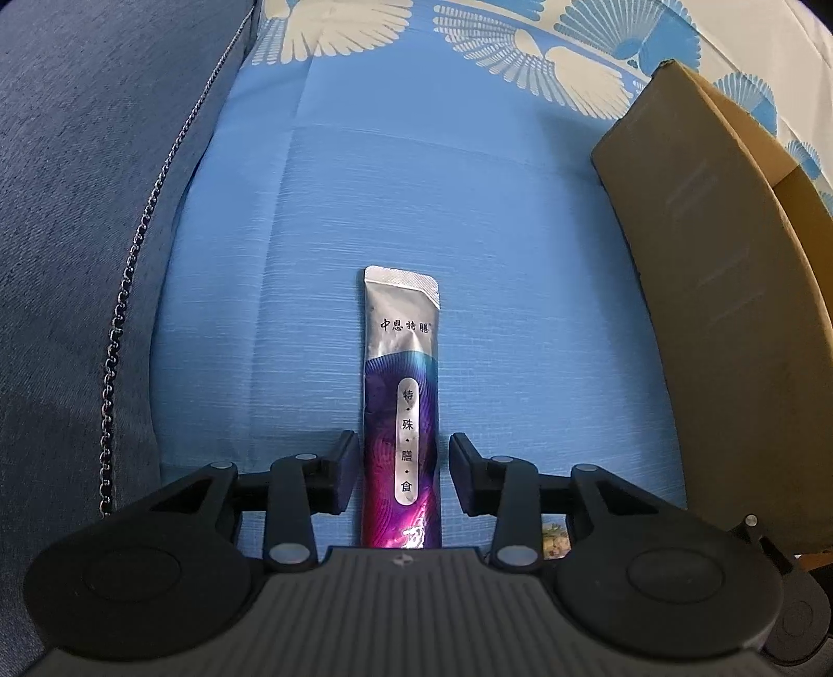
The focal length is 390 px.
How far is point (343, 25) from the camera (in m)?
0.30
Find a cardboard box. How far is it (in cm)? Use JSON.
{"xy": [718, 291], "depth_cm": 17.8}
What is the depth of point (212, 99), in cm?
21.3
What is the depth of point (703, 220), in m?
0.18
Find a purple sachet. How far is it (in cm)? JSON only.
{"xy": [400, 411], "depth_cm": 17.2}
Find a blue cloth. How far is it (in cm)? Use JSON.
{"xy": [520, 261], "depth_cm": 23.0}
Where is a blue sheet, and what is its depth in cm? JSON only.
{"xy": [467, 208], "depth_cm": 23.6}
